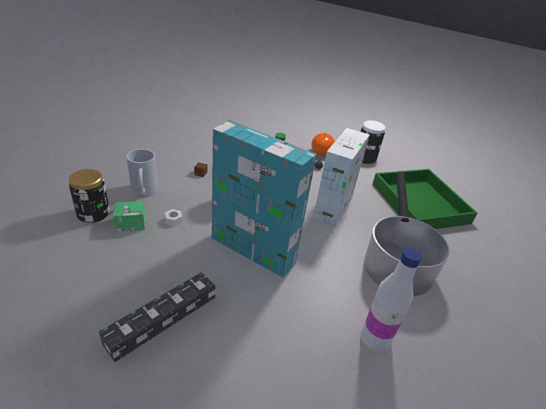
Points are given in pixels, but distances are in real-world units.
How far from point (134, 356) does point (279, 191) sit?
0.395m

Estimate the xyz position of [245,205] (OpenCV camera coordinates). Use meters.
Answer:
(-0.059, 0.002, 0.830)

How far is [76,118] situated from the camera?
1.376 meters

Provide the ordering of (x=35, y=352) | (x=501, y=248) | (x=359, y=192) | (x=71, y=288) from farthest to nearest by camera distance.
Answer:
(x=359, y=192), (x=501, y=248), (x=71, y=288), (x=35, y=352)

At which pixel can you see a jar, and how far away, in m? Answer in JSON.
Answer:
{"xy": [373, 140], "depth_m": 1.268}

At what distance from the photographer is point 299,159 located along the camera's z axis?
2.338ft

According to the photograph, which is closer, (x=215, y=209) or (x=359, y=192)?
(x=215, y=209)

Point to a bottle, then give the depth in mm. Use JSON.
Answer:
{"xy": [391, 303], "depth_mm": 669}

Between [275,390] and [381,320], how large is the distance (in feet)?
0.733

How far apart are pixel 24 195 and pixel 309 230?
0.742m

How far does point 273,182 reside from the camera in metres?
0.755

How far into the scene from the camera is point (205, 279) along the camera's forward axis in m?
0.794

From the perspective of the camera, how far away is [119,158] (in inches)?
47.11

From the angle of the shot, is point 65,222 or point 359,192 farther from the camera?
point 359,192

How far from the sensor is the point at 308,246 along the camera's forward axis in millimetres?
966

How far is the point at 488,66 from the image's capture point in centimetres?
250.8

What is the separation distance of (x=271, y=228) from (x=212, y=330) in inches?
9.16

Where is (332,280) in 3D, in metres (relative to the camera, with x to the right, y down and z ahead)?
(0.134, 0.172, 0.883)

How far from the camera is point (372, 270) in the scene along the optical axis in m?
0.890

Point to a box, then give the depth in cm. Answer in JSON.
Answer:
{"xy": [259, 195], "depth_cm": 79.2}
